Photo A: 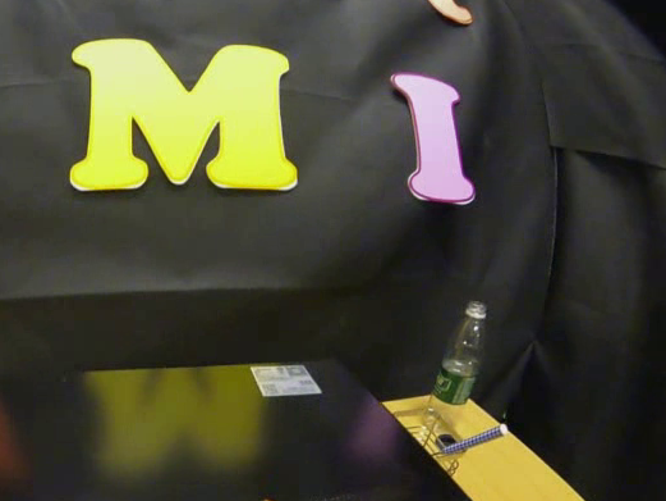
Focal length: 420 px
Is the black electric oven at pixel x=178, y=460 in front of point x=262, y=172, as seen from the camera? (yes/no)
Yes

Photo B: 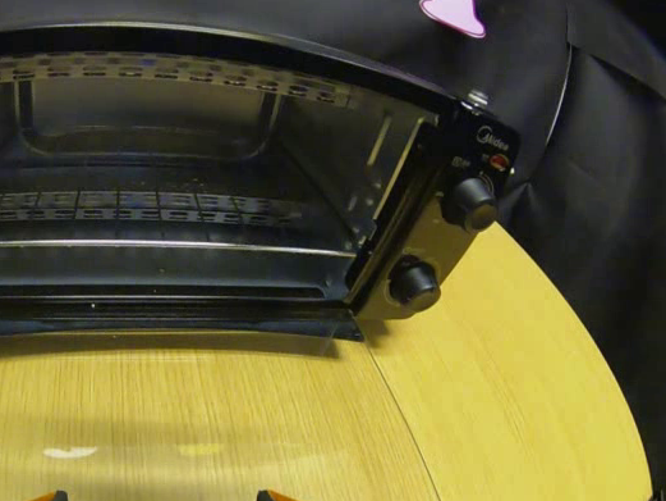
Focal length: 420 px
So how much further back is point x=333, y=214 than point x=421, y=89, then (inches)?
~3.2 inches

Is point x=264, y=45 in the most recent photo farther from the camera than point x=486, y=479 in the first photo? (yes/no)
No

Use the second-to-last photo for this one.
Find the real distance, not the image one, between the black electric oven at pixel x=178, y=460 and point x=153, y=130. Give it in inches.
~19.7 inches

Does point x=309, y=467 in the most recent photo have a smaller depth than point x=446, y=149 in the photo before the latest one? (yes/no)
Yes

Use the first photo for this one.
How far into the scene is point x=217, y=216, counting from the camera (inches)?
~22.0 inches

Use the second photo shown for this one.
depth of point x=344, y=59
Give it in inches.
~6.1 inches

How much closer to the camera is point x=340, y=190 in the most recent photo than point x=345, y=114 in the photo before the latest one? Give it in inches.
15.4 inches

